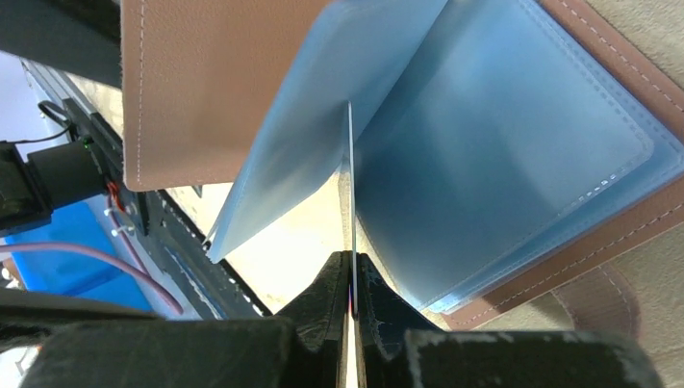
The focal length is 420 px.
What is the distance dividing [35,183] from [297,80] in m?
0.444

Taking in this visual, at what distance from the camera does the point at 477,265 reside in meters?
0.131

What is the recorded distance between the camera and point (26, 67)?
61.5 cm

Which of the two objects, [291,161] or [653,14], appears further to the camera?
[291,161]

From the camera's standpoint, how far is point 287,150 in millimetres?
106

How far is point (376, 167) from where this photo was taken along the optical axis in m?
0.147

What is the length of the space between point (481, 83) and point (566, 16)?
2.5 cm

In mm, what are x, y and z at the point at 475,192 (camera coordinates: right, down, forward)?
(40, -1, 122)

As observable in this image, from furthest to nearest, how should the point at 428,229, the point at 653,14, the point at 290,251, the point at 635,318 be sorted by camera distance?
the point at 290,251 → the point at 428,229 → the point at 635,318 → the point at 653,14

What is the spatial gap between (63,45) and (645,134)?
0.444ft

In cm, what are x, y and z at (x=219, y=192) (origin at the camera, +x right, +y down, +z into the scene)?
(-8.3, -0.1, 28.9)

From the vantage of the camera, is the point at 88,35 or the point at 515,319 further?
the point at 515,319

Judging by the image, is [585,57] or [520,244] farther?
[520,244]

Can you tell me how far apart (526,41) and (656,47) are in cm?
2.7

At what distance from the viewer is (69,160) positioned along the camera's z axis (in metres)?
0.437

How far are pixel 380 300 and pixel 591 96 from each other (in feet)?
0.222

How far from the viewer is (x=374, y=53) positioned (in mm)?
98

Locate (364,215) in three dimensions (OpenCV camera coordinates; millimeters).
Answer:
(9, 8, 162)

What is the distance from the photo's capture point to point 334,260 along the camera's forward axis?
12.9 cm

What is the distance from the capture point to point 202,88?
10.4 centimetres

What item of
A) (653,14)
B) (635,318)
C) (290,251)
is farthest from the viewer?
(290,251)

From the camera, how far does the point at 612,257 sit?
10.9 centimetres

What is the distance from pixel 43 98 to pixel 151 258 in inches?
13.19
